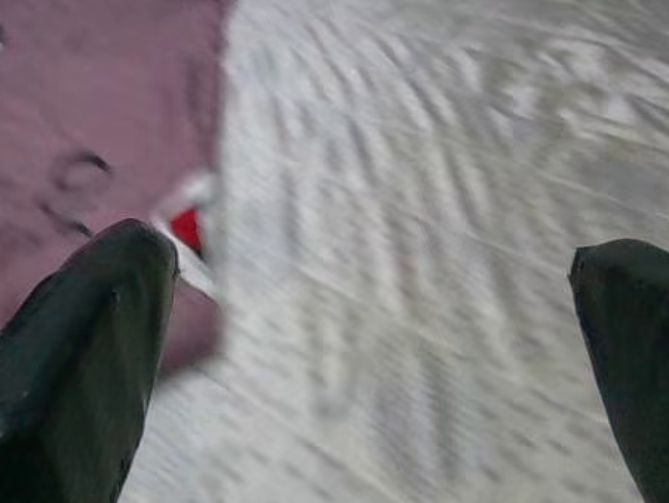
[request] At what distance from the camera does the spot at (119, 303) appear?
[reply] 7.4cm.
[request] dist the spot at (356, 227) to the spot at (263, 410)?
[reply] Roughly 16.9cm.
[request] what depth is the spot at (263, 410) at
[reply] It's roughly 35.3cm from the lens.
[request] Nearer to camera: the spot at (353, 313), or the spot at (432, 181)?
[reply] That's the spot at (353, 313).
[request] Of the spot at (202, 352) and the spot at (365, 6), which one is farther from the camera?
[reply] The spot at (365, 6) is deeper.
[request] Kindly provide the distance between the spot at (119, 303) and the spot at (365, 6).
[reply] About 78.5cm apart.
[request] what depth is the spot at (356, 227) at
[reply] Depth: 46.8cm.
